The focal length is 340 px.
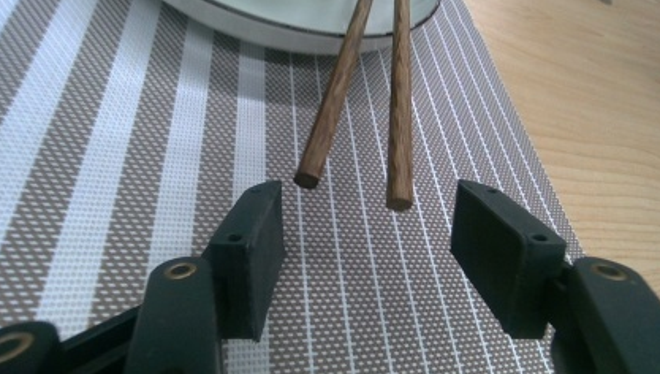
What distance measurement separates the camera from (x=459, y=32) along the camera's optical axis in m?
0.23

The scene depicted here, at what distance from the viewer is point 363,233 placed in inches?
5.00

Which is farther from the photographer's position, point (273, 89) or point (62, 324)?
point (273, 89)

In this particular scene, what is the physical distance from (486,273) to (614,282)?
0.03 m

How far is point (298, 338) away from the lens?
0.10 m

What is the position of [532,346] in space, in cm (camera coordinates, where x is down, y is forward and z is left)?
(5.8, 12.3, -7.4)

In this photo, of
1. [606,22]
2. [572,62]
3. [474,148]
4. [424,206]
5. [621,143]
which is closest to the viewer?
[424,206]

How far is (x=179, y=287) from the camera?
0.06 meters

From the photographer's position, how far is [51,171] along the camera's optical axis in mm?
101

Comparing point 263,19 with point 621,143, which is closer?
point 263,19

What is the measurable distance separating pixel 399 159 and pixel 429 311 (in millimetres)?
59

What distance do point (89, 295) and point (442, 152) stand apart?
14.6 cm

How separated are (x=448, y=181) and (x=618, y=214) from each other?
115 millimetres

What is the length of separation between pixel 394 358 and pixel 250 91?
0.11 m

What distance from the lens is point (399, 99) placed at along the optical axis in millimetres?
110

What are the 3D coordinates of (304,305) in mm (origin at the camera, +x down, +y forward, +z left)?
(37, 107, 8)

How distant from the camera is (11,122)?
104 millimetres

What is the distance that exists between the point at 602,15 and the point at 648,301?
0.44m

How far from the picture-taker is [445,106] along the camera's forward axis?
184 millimetres

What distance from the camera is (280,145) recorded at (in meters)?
0.13

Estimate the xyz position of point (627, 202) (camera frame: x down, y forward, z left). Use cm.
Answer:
(0.9, 20.0, -17.6)

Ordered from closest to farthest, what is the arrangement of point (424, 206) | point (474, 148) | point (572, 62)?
1. point (424, 206)
2. point (474, 148)
3. point (572, 62)
